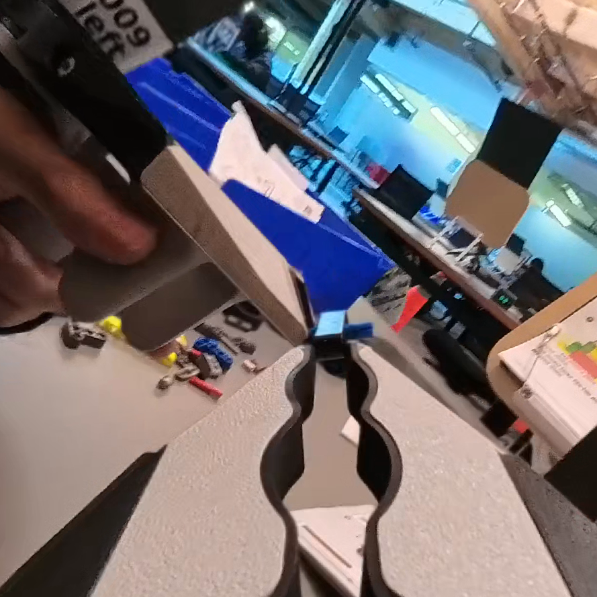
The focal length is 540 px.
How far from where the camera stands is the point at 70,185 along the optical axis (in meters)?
0.168

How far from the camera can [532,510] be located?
3.00 inches

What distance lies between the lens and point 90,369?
32.1 cm

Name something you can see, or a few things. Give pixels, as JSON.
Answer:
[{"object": "small black connector", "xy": [326, 346]}]

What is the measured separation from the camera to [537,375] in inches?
20.15

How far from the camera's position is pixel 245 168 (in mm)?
725

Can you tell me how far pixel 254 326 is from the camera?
51.8 cm

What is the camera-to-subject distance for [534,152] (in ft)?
6.614

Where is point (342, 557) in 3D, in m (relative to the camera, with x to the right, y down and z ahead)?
(0.025, 0.144, 0.276)

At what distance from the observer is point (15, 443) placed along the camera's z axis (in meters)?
0.240

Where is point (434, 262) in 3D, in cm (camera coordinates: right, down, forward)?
(53.6, -11.7, 211.4)
